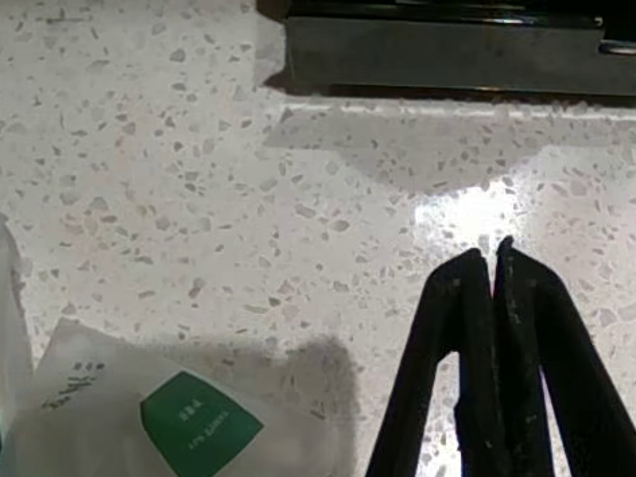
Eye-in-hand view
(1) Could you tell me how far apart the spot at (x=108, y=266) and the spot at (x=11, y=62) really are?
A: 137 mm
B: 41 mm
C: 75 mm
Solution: C
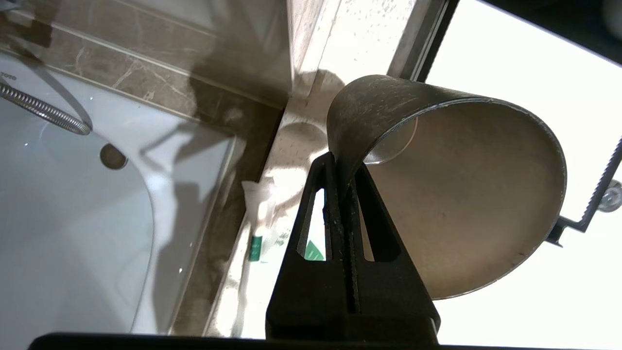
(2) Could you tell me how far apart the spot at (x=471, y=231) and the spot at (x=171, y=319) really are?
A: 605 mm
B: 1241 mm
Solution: A
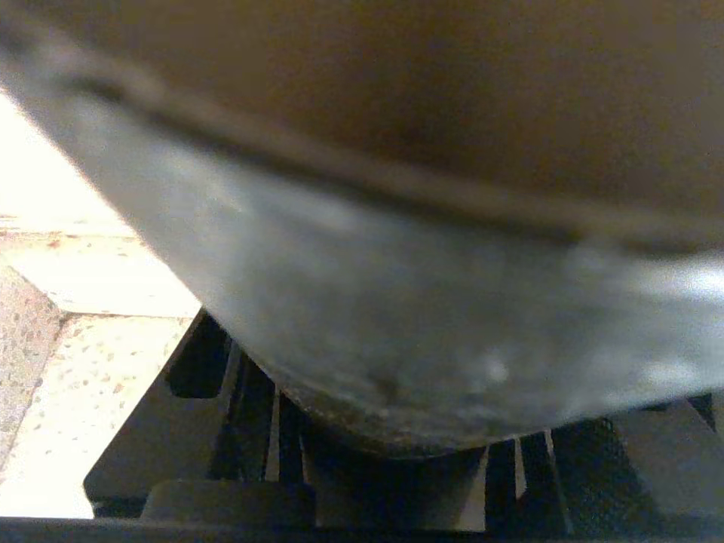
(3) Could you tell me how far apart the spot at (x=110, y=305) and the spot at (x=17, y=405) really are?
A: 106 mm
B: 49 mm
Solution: B
